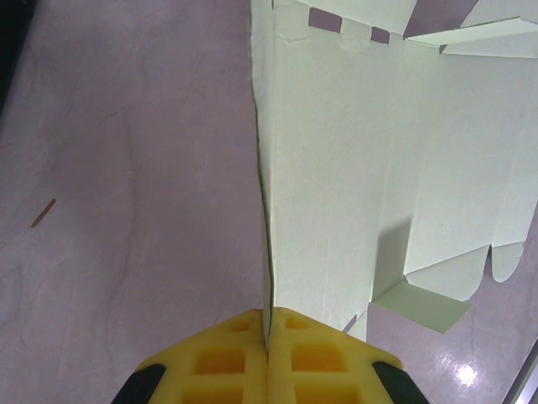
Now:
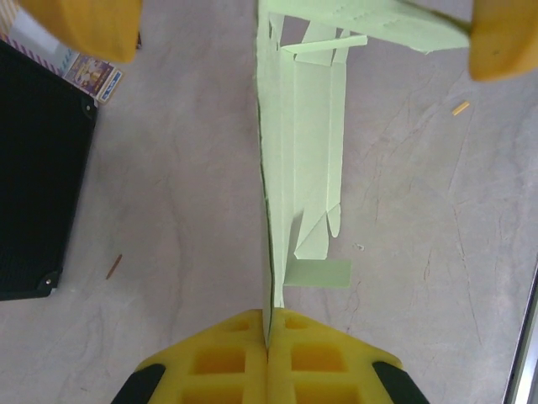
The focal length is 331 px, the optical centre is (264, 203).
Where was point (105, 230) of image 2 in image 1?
[35, 164]
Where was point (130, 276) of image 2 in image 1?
[64, 229]
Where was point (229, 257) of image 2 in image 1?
[194, 228]
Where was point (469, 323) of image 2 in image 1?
[465, 354]
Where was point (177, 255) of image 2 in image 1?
[129, 214]
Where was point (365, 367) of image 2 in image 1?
on the gripper
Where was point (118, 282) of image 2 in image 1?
[48, 234]
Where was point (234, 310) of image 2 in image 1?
[191, 294]
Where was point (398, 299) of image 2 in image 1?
[391, 313]
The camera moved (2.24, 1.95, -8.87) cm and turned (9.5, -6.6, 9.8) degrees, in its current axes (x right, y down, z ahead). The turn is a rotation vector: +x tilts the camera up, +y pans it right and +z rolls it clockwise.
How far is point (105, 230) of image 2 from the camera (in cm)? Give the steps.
Match in image 1: (35, 164)
Lens distortion: small
Without the rotation = (35, 164) rotated by (-9.5, 6.6, -9.8) degrees = (88, 253)
Parallax in y = 253 - 230 = 23 px
Pixels from centre = 253 - 203 = 50 px
Depth = (focal length * move down - pixels from centre * move ahead) / parallax = (331 * 1.95 - 50 * (-8.87)) / 23 = (645.45 - (-443.5)) / 23 = 1088.95 / 23 = 47.3 cm
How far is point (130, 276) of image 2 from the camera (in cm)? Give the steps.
Match in image 1: (64, 229)
Lens distortion: small
Without the rotation = (64, 229) rotated by (-9.5, 6.6, -9.8) degrees = (119, 312)
Parallax in y = 312 - 276 = 36 px
Pixels from centre = 312 - 203 = 109 px
Depth = (focal length * move down - pixels from centre * move ahead) / parallax = (331 * 1.95 - 109 * (-8.87)) / 36 = (645.45 - (-966.83)) / 36 = 1612.28 / 36 = 44.8 cm
